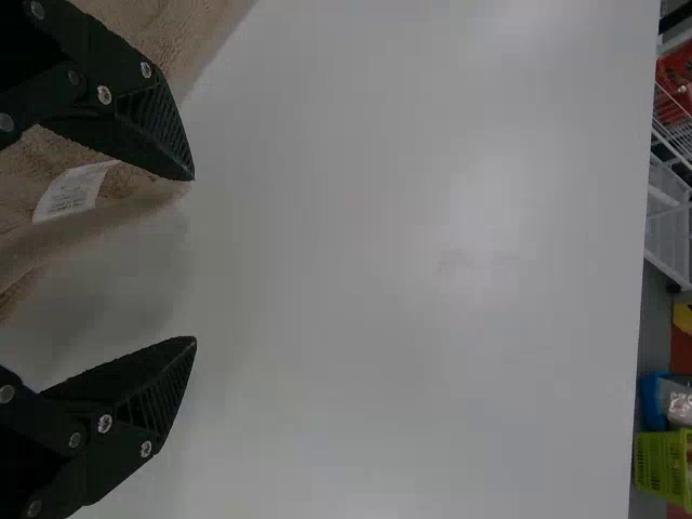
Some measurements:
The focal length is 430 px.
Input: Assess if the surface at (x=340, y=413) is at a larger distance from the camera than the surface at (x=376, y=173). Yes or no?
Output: no
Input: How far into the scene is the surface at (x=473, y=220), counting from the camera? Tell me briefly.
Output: Somewhere near 311 mm.
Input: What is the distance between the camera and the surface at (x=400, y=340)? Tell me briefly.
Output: It's roughly 260 mm from the lens.
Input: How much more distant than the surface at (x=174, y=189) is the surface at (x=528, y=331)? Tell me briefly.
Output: Approximately 99 mm.
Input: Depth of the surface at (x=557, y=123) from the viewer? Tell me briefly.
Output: 388 mm or so.
